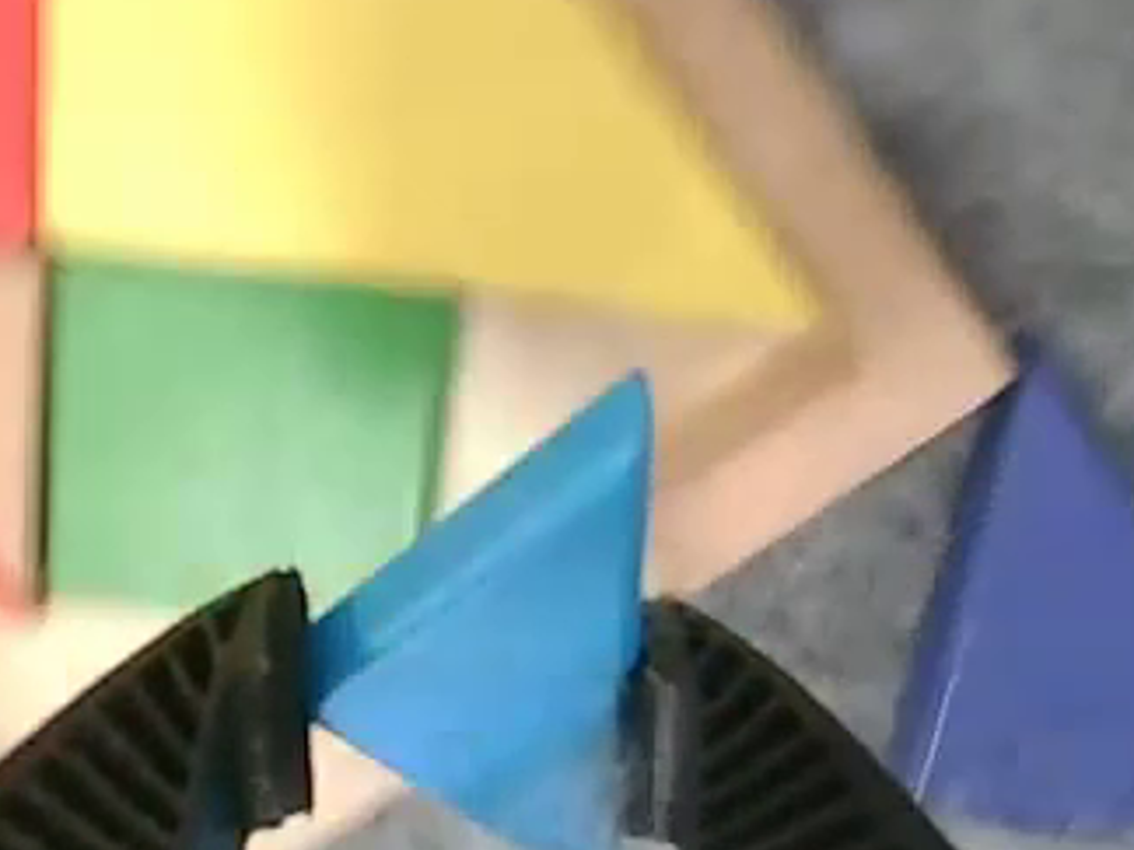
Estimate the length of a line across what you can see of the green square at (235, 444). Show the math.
Physical span: about 3.8 cm
Edges: (47, 427), (441, 463)
Span in the image = sqrt((441 - 47)^2 + (463 - 427)^2) = 396 px
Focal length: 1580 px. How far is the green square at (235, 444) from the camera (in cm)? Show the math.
Depth = focal length * physical span / span in the image = 1580 * 3.8 / 396 = 15.2 cm
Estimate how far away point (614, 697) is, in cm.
11.5
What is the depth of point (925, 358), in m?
0.140
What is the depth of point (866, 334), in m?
0.140
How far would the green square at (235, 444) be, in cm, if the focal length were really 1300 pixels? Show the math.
Depth = focal length * physical span / span in the image = 1300 * 3.8 / 396 = 12.5 cm
